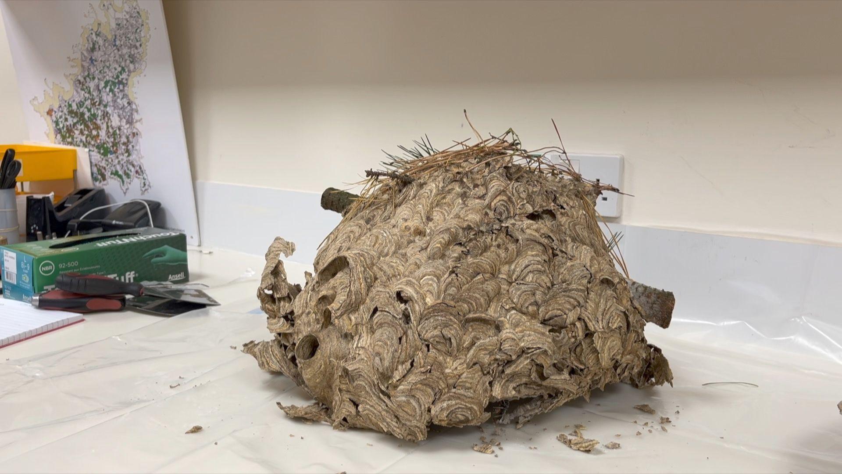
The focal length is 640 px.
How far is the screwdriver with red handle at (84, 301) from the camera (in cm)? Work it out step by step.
Edges: (33, 297), (125, 306)
True size ≈ 19.1 cm
Size in the image = sqrt((125 - 33)^2 + (306 - 297)^2) = 92 px
Depth = focal length * true size / size in the image = 640 * 19.1 / 92 = 132.9 cm
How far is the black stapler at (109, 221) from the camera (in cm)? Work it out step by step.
Edges: (70, 221), (159, 211)
True size ≈ 26.7 cm
Size in the image = sqrt((159 - 70)^2 + (221 - 211)^2) = 90 px
Depth = focal length * true size / size in the image = 640 * 26.7 / 90 = 189.9 cm
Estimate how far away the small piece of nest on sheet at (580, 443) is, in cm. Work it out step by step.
Edges: (556, 437), (597, 446)
True size ≈ 5.0 cm
Size in the image = sqrt((597 - 556)^2 + (446 - 437)^2) = 42 px
Depth = focal length * true size / size in the image = 640 * 5.0 / 42 = 76.2 cm
